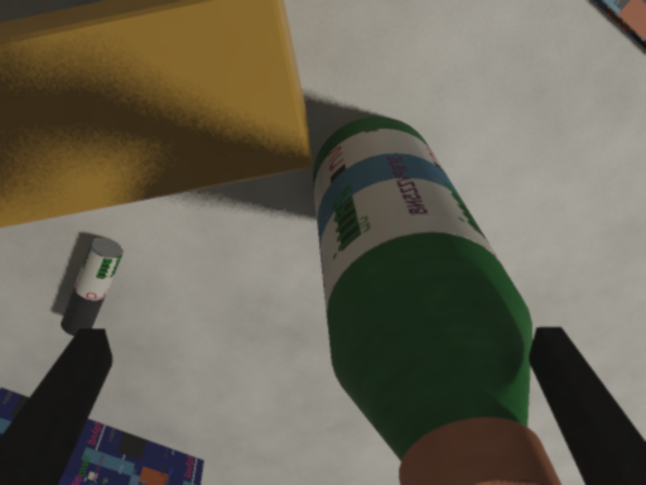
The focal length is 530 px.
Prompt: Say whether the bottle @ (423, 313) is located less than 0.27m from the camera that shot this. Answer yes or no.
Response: Yes.

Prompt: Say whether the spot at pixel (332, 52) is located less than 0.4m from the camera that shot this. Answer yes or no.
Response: Yes.

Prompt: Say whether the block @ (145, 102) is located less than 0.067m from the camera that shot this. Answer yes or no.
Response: No.

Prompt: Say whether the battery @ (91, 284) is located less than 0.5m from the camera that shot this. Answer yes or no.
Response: Yes.

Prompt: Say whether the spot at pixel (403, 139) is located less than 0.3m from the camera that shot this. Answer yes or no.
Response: Yes.

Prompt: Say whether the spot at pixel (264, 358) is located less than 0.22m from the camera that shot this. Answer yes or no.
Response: No.

